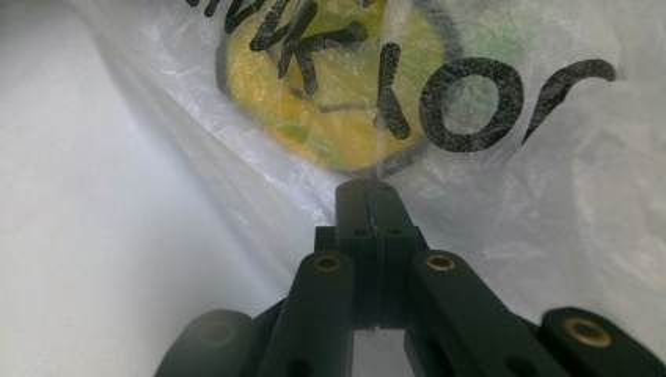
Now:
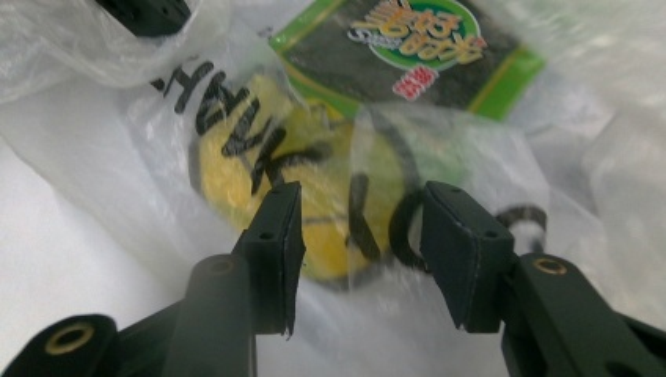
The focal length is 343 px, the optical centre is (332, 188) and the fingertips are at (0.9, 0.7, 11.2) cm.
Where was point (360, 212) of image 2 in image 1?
[389, 88]
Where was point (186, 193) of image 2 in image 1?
[210, 92]
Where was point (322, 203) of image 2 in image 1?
[353, 87]
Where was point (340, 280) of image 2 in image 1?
[367, 168]
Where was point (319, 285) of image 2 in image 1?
[345, 175]
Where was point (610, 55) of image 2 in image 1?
out of view
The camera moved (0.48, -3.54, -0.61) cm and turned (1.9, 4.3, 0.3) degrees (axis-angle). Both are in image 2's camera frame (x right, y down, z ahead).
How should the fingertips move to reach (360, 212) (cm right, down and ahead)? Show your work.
Match in image 1: (389, 88)
Lens distortion: small
With the camera's turn undone = (389, 88) rotated by (-1.9, -4.3, -0.3) degrees = (362, 101)
Shift in y = 101 - 212 = -111 px
Pixels from centre = 101 - 188 = -87 px
Depth = (focal length * move down - pixels from centre * move ahead) / shift = (343 * (-3.54) - (-87) * (-0.61)) / (-111) = (-1214.22 - 53.07) / (-111) = -1267.29 / (-111) = 11.4 cm
Right of the camera = (x - centre x) * depth / focal length = (360 - 332) * 11.4 / 343 = 0.9 cm
Down from the camera = (y - centre y) * depth / focal length = (212 - 188) * 11.4 / 343 = 0.8 cm
Offset = (right, down, depth) - fingertips = (0.9, 0.8, 11.4) - (0.9, 0.7, 11.2) = (0.0, 0.1, 0.2) cm
Between the fingers? yes
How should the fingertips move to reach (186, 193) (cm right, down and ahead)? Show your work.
Match in image 1: (210, 92)
Lens distortion: small
With the camera's turn undone = (210, 92) rotated by (-1.9, -4.3, -0.3) degrees = (181, 102)
Shift in y = 102 - 193 = -91 px
Pixels from centre = 102 - 188 = -86 px
Depth = (focal length * move down - pixels from centre * move ahead) / shift = (343 * (-3.54) - (-86) * (-0.61)) / (-91) = (-1214.22 - 52.46) / (-91) = -1266.68 / (-91) = 13.9 cm
Right of the camera = (x - centre x) * depth / focal length = (186 - 332) * 13.9 / 343 = -5.9 cm
Down from the camera = (y - centre y) * depth / focal length = (193 - 188) * 13.9 / 343 = 0.2 cm
Offset = (right, down, depth) - fingertips = (-5.9, 0.2, 13.9) - (0.9, 0.7, 11.2) = (-6.8, -0.5, 2.7) cm
Between the fingers? no
